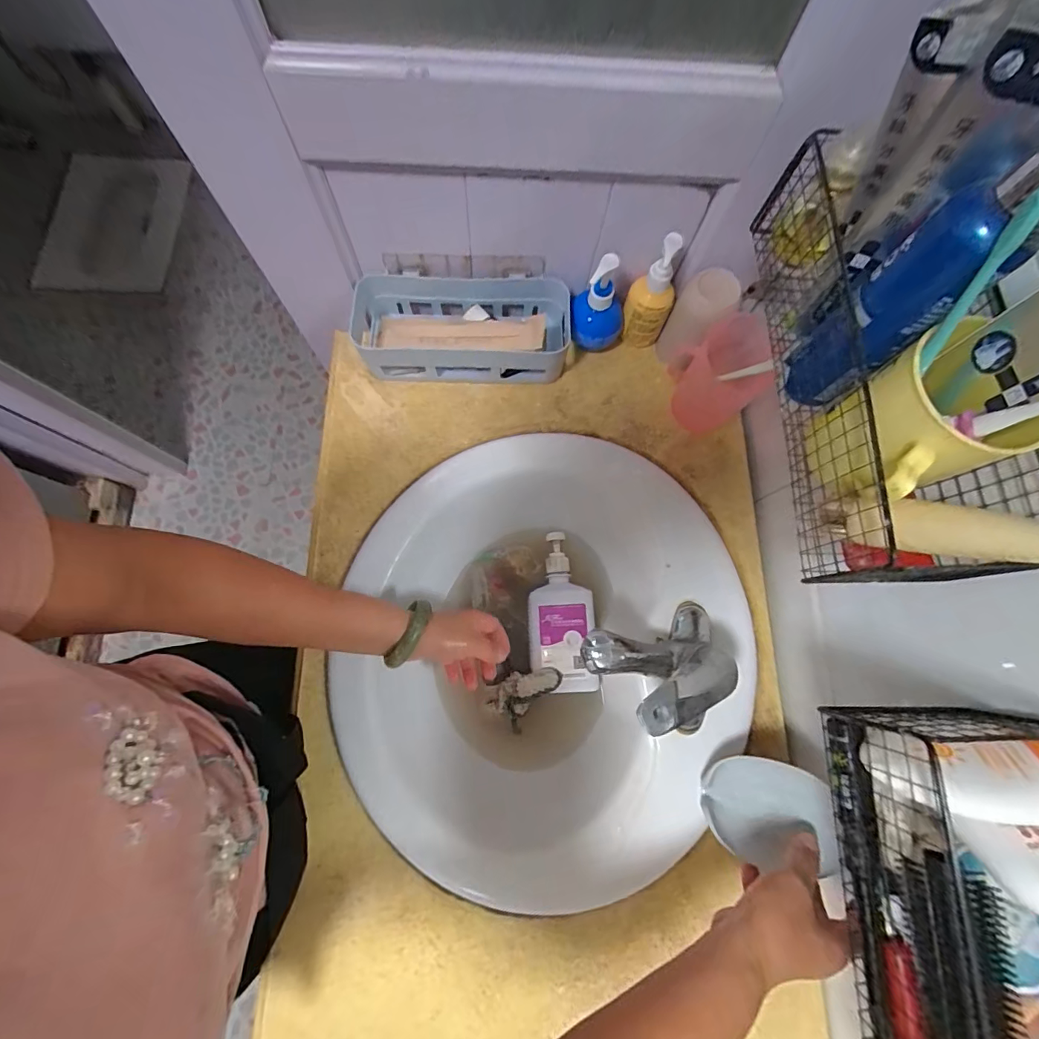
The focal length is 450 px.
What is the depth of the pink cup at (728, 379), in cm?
51.4
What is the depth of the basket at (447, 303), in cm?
54.4
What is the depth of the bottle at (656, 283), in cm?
51.9
